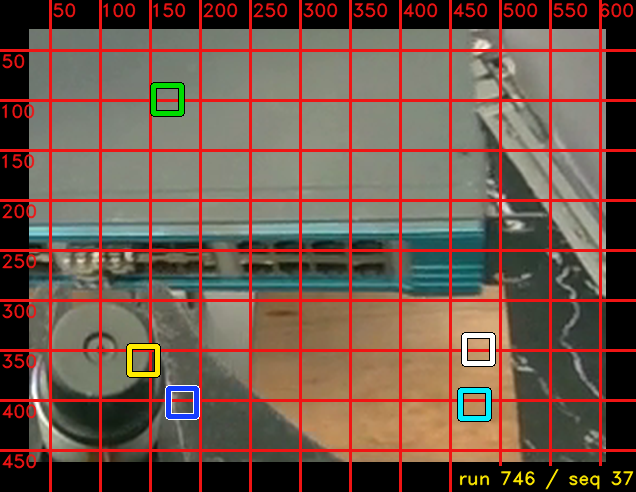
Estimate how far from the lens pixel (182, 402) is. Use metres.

0.096 meters

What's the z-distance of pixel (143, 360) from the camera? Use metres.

0.094 meters

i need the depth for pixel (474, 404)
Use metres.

0.634 meters

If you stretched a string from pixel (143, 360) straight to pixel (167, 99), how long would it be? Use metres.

0.313 meters

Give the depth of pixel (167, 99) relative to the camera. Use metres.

0.395 meters

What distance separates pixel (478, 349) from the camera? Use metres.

0.657 meters

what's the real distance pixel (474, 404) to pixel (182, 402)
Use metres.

0.555 meters

